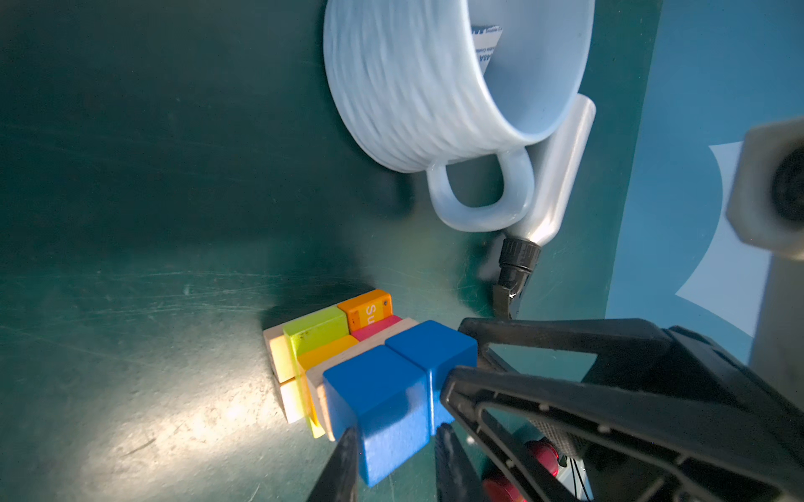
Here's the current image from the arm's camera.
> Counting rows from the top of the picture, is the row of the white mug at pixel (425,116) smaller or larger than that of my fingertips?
smaller
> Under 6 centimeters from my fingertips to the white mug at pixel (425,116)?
no
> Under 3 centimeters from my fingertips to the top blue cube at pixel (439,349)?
no
